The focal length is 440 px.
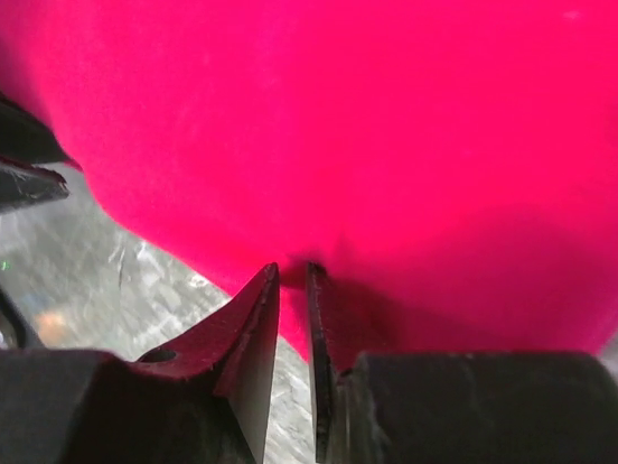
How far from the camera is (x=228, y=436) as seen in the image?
0.077 m

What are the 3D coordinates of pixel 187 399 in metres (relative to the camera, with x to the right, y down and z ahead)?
(-0.014, 0.020, 0.052)

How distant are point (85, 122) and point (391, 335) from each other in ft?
0.482

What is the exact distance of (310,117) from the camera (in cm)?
12.3

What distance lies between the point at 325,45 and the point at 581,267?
0.083 meters

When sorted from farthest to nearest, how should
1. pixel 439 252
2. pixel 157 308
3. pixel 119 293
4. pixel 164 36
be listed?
pixel 119 293 → pixel 157 308 → pixel 164 36 → pixel 439 252

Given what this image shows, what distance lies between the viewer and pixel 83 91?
17.4cm

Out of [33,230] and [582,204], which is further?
[33,230]

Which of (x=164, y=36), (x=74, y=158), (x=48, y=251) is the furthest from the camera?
(x=48, y=251)

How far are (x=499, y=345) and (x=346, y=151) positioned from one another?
0.222ft

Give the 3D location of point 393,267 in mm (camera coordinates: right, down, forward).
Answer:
(25, 10, 128)

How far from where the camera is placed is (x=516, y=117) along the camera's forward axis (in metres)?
0.097

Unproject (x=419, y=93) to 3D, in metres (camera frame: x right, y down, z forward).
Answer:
(0.027, -0.033, 0.105)

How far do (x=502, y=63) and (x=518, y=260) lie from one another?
0.157 ft

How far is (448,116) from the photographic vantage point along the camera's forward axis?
10.4cm

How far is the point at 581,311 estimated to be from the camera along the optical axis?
0.106 m

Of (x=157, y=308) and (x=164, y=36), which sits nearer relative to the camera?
(x=164, y=36)

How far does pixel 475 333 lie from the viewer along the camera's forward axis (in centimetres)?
12.3

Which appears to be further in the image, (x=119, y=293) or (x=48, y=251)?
(x=48, y=251)

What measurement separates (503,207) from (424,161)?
0.022 metres

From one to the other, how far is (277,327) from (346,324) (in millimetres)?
64

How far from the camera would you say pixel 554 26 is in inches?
3.37

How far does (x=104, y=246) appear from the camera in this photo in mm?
280
